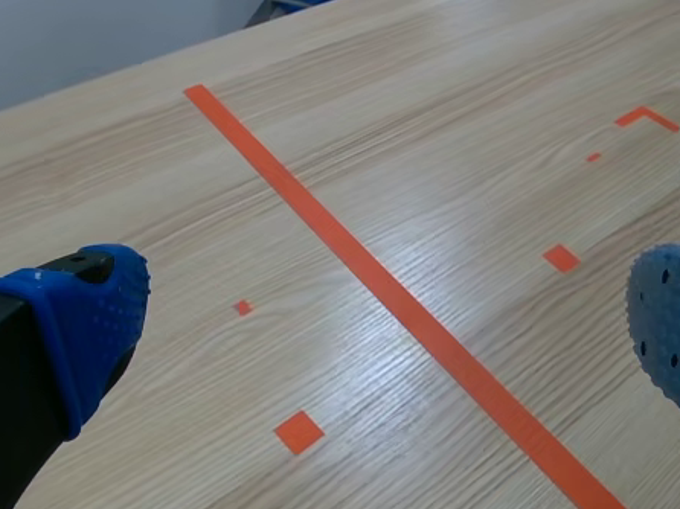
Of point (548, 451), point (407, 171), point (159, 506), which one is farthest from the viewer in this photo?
point (407, 171)

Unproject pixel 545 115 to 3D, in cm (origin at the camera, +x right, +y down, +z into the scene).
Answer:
(17.1, -11.7, 49.8)

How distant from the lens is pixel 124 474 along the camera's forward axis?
0.988ft

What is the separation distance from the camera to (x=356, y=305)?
0.370m

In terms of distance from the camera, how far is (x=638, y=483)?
0.304 meters

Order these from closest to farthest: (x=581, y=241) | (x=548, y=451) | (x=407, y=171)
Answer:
(x=548, y=451)
(x=581, y=241)
(x=407, y=171)

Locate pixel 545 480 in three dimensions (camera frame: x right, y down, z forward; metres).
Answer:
(0.104, 0.115, 0.304)

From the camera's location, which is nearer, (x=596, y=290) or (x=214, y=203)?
(x=596, y=290)

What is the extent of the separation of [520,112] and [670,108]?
13.2 centimetres

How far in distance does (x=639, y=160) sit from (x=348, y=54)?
266mm

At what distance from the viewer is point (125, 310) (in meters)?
0.106

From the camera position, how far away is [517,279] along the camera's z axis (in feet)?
1.267

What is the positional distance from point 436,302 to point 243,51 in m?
0.316

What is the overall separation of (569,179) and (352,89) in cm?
19.4

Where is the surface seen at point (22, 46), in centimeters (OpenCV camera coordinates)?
(-61.6, -40.4, 114.9)

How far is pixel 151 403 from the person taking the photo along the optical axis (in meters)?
0.326

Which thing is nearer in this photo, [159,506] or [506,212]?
[159,506]

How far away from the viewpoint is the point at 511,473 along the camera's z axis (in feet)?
1.005

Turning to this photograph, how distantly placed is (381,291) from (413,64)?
0.845 feet

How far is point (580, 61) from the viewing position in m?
0.551

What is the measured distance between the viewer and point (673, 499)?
0.300 meters

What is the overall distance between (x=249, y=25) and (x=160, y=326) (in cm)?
156.7

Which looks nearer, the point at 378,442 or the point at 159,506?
the point at 159,506
